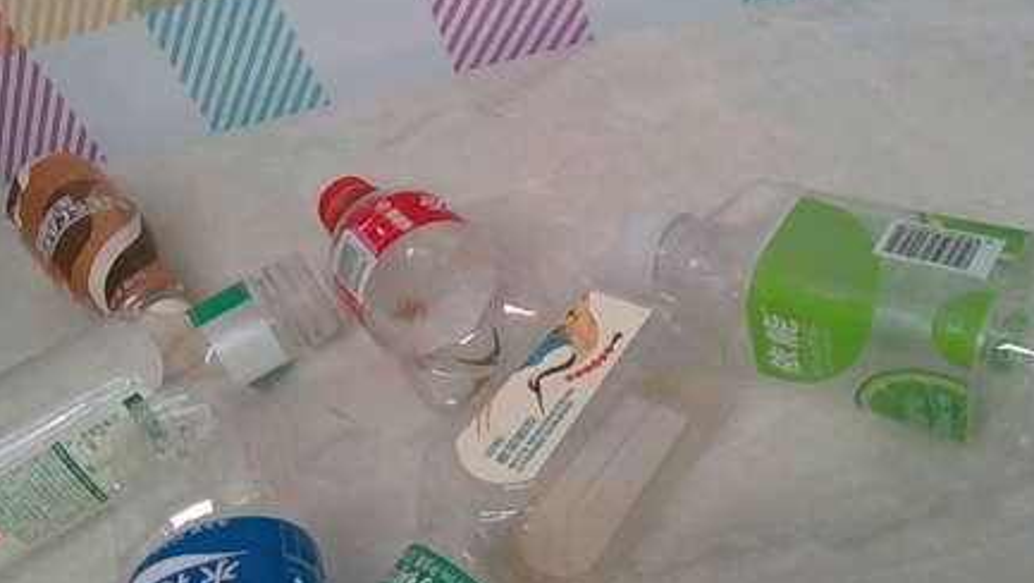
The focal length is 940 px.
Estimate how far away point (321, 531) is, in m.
0.361
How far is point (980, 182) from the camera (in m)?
0.374
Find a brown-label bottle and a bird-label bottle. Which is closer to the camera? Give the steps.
Brown-label bottle: pixel (87, 235), depth ≈ 46.4 cm
Bird-label bottle: pixel (564, 426), depth ≈ 28.1 cm
Compare the depths: 28.1 < 46.4
Answer: bird-label bottle
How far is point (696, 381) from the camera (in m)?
0.352
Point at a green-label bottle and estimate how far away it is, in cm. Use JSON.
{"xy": [887, 307], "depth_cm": 27.8}
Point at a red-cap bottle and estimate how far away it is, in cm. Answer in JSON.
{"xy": [404, 271], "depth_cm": 35.6}
